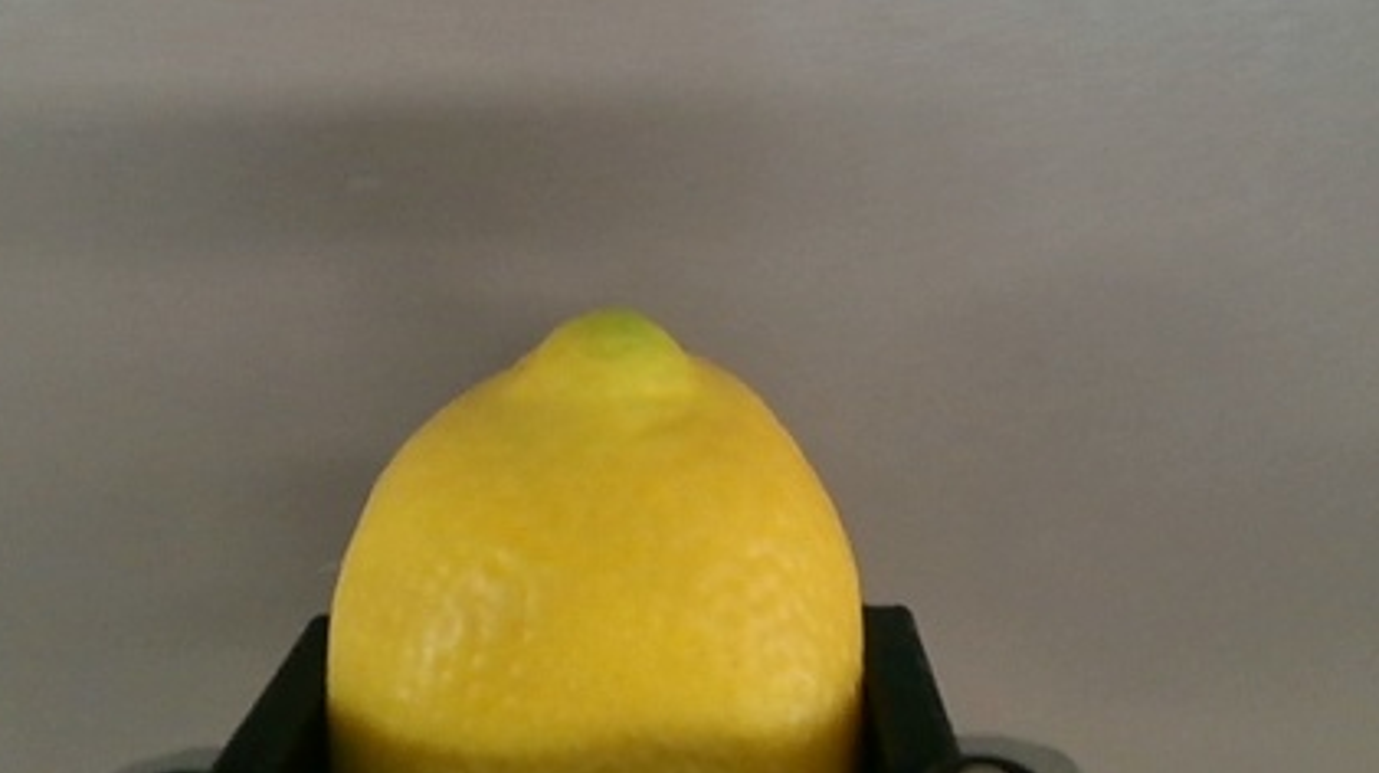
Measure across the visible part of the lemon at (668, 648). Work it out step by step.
True size: about 5.4 cm
Opposite edges: (332, 648), (859, 648)
Apparent size = 859 - 332 = 527 px
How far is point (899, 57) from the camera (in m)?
0.24
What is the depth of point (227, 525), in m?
0.27
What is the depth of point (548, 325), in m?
0.25
